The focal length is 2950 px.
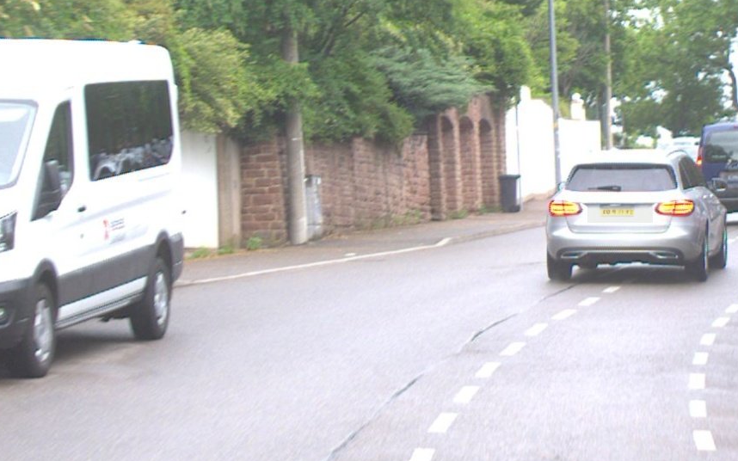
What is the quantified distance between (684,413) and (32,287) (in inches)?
196

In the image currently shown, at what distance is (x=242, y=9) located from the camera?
48.1 m

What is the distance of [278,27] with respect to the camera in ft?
162

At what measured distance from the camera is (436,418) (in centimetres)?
1770

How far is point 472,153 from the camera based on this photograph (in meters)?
66.1

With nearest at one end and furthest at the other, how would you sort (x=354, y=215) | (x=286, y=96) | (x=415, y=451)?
(x=415, y=451) → (x=286, y=96) → (x=354, y=215)

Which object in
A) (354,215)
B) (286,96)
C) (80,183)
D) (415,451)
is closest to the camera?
(415,451)

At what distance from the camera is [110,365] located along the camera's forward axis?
22000mm

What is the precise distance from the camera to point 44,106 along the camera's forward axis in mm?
21666

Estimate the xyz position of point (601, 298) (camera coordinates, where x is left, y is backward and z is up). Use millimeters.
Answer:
(-2299, -29193, -669)

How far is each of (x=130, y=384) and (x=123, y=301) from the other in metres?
2.40

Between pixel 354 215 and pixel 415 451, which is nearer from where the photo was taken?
pixel 415 451

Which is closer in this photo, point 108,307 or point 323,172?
point 108,307

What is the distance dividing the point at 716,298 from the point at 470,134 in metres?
37.0

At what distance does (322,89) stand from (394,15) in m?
12.7

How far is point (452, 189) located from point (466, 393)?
138 ft

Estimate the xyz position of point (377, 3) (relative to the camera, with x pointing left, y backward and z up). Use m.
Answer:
(-0.15, -52.38, 4.00)

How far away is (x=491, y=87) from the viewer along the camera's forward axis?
2429 inches

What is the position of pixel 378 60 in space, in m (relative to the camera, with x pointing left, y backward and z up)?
(-0.17, -52.69, 3.02)

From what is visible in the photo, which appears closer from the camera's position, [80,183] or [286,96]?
[80,183]

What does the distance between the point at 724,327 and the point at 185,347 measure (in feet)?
16.0

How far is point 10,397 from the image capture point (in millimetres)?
19627

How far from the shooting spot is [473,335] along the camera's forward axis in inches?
959
